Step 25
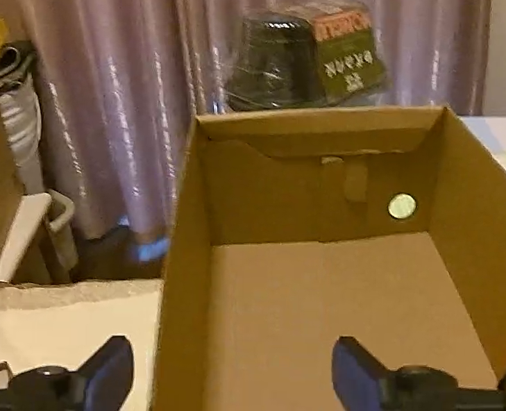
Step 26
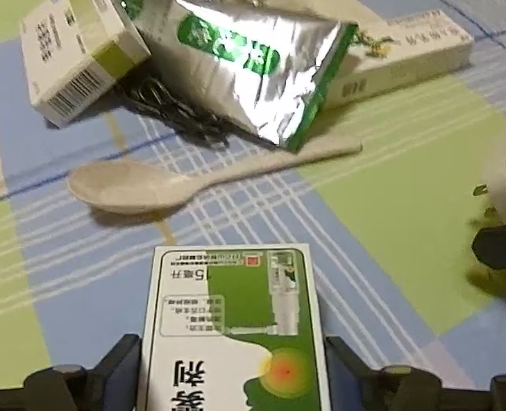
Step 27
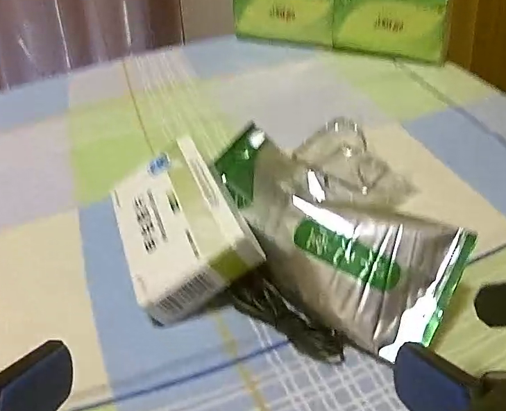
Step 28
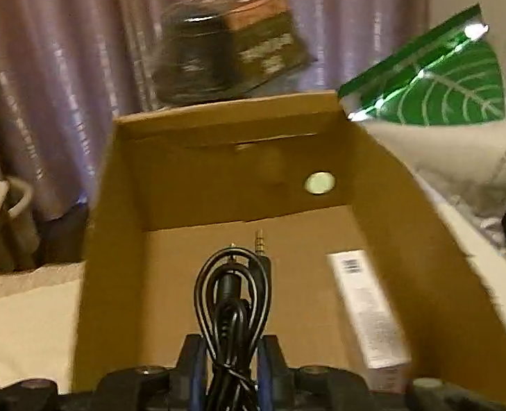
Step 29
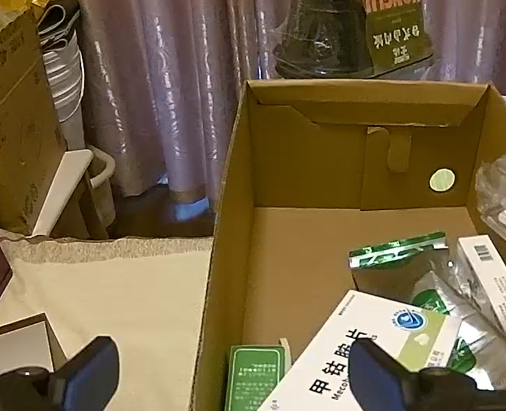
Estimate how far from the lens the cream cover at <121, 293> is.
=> 0.80 meters
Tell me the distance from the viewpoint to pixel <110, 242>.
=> 0.90 meters
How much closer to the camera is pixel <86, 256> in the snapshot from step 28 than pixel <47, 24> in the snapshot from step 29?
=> 0.95 meters
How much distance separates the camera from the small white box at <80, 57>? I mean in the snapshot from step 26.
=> 0.27 meters
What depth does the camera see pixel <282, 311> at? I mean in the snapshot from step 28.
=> 0.42 meters
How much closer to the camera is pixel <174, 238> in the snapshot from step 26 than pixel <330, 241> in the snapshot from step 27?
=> 0.04 meters
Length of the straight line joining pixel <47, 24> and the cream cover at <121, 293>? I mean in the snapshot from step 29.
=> 0.84 meters
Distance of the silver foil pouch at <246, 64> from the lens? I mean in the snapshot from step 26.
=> 0.27 meters
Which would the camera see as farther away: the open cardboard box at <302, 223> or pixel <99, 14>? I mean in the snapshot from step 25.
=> pixel <99, 14>
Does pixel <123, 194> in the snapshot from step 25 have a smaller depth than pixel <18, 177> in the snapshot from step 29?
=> no
